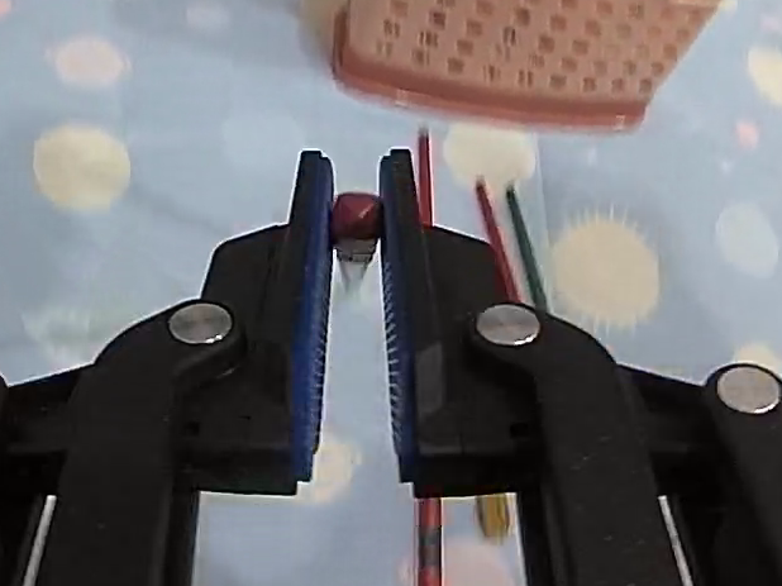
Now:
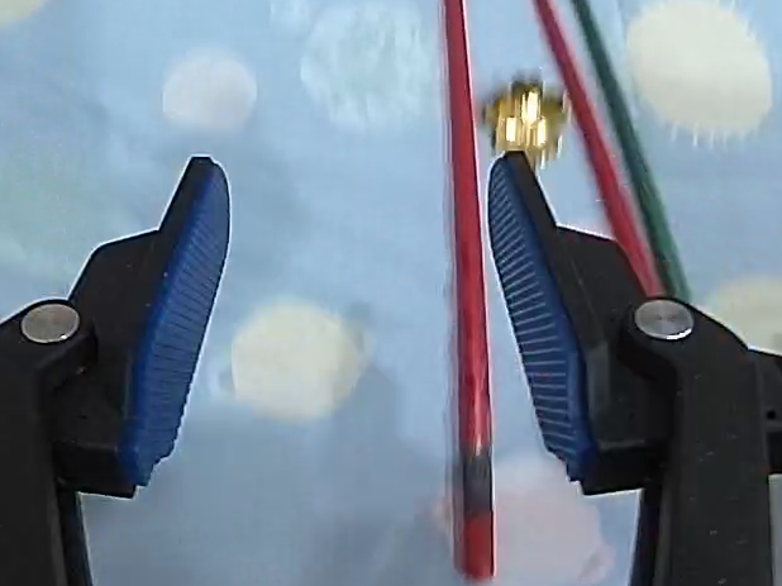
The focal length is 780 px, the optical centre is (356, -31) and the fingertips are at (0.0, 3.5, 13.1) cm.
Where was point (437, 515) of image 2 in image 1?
[402, 575]
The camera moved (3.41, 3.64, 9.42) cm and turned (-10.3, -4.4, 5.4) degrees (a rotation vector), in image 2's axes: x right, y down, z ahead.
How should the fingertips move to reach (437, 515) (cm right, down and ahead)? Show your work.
Match in image 1: (402, 575)
Lens distortion: too large to triangulate
Depth by eye: about 16.7 cm
Right of the camera: about 2.1 cm
Down from the camera: about 14.3 cm
Offset = (right, down, depth) - fingertips = (2.1, 14.3, 16.7) - (0.0, 3.5, 13.1) = (2.1, 10.8, 3.6) cm
Between the fingers? no
